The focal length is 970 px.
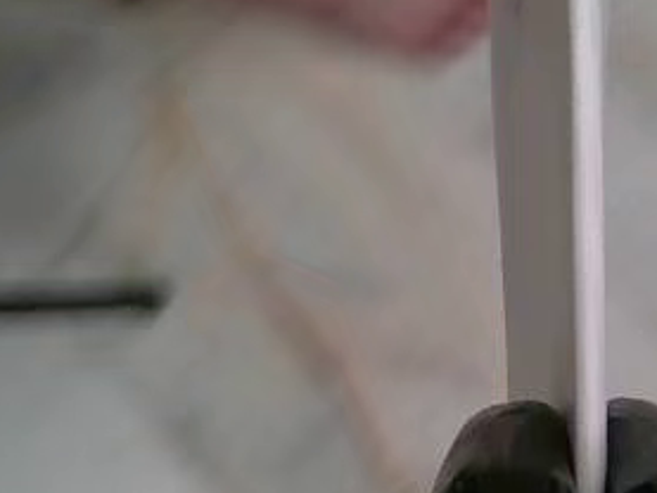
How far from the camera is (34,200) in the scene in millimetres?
907

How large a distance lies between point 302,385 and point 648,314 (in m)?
0.276

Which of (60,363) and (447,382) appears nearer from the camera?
(447,382)

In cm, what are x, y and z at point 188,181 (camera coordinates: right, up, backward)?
(-11.3, 5.2, -85.0)

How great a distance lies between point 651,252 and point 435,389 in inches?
7.19

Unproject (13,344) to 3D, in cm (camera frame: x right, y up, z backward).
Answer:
(-26.9, -8.8, -89.6)

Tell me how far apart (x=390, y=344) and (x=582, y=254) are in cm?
64.7

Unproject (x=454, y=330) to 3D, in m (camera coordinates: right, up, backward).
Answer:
(0.090, -0.060, -0.692)

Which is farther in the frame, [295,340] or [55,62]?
[55,62]

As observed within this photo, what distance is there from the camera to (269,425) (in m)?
0.776

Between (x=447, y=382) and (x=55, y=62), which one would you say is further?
(x=55, y=62)

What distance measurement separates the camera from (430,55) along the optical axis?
72.9 cm

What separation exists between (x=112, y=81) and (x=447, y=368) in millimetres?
400

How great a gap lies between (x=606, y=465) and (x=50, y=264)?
857 millimetres

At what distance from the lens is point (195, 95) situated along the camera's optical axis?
0.858 m

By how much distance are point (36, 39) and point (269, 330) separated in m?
0.343

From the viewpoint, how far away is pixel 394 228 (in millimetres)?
733

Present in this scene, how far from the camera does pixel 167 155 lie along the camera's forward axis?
2.831 ft

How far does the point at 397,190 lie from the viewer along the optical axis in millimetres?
737

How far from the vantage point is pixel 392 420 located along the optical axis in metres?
0.712

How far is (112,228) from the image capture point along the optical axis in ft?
2.871
